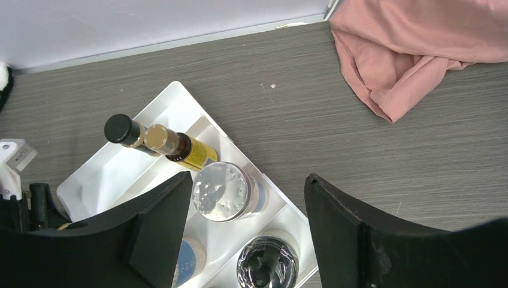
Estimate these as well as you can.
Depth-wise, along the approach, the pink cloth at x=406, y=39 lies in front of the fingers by 24.2 cm.
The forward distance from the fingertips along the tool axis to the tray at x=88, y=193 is 14.3 cm.
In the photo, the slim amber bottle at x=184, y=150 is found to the left of the gripper.
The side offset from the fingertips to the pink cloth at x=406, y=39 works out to 20.8 cm right.
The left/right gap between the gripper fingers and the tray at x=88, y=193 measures 27.7 cm left.
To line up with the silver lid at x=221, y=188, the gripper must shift left.
